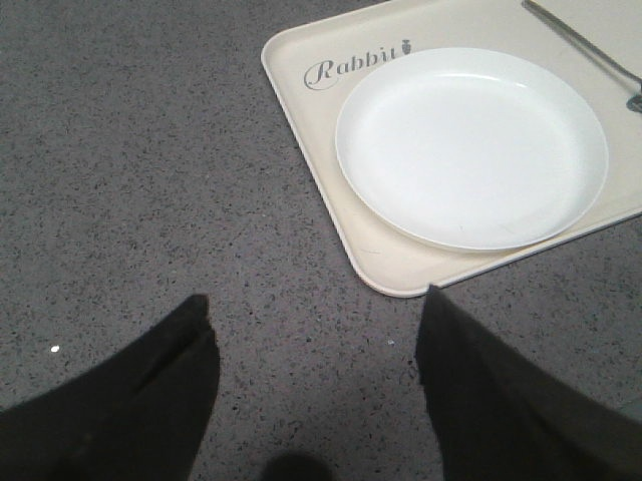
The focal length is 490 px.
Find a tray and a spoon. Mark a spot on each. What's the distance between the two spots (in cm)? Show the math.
Tray: pixel (315, 62), depth ≈ 42.3 cm
Spoon: pixel (578, 39), depth ≈ 41.7 cm
Offset across the image ≈ 22.2 cm
Depth offset = 42.3 - 41.7 = 0.6 cm
Total distance = √(offset across the image² + depth offset²) = √(22.2² + 0.6²) = 22.2 cm
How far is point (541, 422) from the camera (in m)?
0.069
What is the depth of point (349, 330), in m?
0.294
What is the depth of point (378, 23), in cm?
44.5
